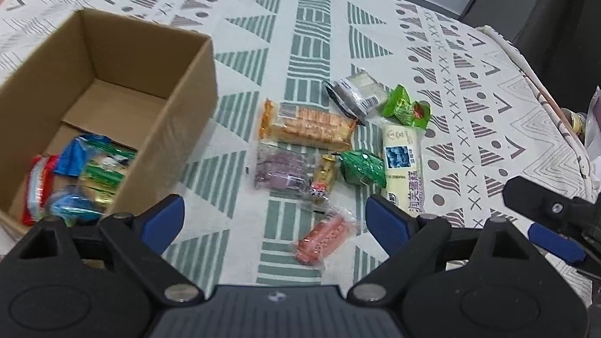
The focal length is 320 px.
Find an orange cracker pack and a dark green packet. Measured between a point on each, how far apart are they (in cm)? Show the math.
Orange cracker pack: pixel (305, 124), depth ≈ 32.8 cm
Dark green packet: pixel (361, 165), depth ≈ 28.7 cm
Difference in the image plane ≈ 6.1 cm
Depth difference = 32.8 - 28.7 = 4.1 cm
Total distance = sqrt(difference in the image plane^2 + depth difference^2) = sqrt(6.1^2 + 4.1^2) = 7.3 cm
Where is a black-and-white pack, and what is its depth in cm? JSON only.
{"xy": [355, 90], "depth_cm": 36.2}
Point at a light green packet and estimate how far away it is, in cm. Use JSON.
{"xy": [404, 105], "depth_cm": 36.9}
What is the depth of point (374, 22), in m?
0.510
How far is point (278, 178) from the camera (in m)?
0.288
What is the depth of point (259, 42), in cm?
42.9
